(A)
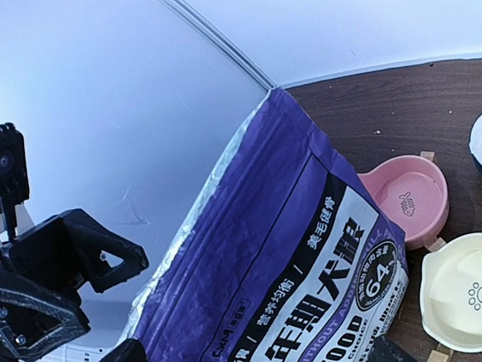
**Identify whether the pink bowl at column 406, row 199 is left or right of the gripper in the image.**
right

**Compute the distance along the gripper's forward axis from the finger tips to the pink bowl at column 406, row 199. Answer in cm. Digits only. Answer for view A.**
26.9

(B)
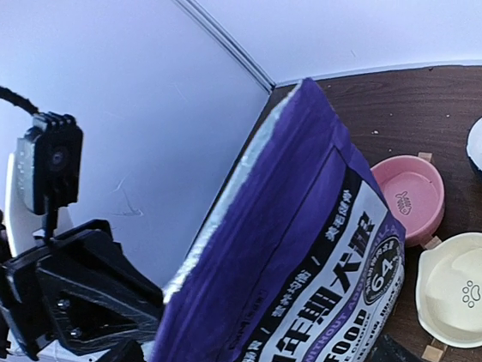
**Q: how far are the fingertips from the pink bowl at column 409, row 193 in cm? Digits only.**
35.8

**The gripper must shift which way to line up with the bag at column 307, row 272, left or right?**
right

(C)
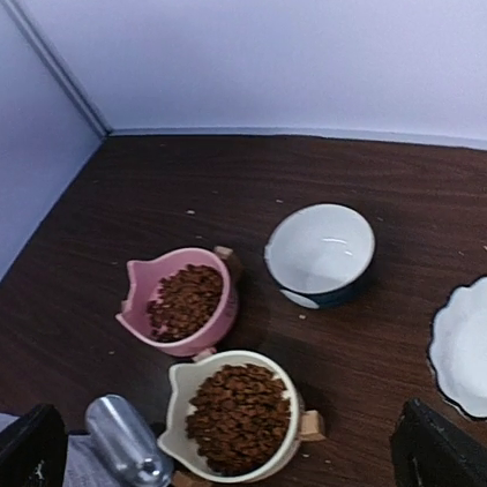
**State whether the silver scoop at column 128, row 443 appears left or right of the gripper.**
left

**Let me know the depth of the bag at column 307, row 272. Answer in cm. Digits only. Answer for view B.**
16.4

